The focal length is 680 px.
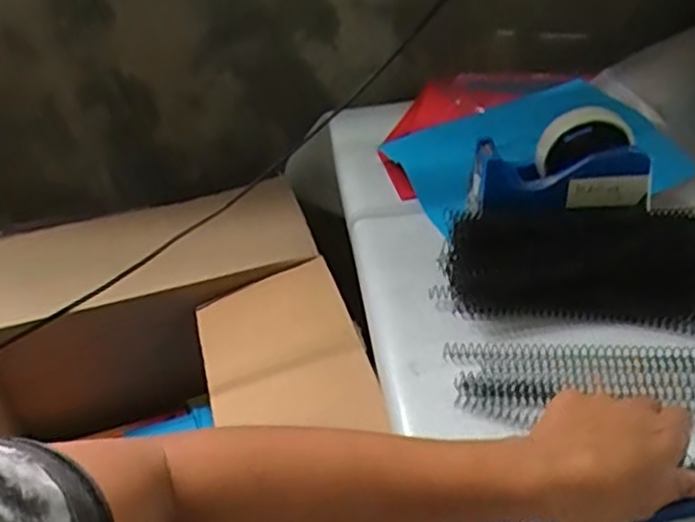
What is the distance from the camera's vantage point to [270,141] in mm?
1083

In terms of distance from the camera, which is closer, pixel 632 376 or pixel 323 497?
pixel 323 497

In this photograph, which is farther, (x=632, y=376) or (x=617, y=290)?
(x=617, y=290)

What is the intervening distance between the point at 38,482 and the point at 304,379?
1.560 ft

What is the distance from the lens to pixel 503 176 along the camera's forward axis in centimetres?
61.7

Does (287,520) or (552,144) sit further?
(552,144)

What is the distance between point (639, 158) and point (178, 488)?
487 mm

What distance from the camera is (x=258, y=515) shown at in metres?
0.332

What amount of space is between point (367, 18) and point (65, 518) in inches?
33.07

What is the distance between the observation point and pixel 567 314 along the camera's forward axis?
0.557 meters

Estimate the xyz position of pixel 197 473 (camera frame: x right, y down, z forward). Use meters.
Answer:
(-0.072, 0.101, 0.324)

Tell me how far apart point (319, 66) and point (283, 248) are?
11.88 inches

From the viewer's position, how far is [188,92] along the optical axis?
0.983 m

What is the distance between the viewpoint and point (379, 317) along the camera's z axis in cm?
58.7

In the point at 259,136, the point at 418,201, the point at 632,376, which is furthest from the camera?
the point at 259,136

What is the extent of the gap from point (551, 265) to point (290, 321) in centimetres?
32.9

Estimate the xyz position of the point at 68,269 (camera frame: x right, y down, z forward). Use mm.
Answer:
(-367, 11, 896)

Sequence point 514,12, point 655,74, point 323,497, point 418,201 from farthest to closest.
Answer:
point 514,12, point 655,74, point 418,201, point 323,497

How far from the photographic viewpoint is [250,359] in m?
0.758

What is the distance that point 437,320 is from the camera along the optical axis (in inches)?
22.21

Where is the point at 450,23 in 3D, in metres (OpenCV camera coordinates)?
(0.137, -0.315, 0.902)

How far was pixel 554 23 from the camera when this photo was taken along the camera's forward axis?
94.3cm

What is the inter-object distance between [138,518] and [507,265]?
1.167 feet
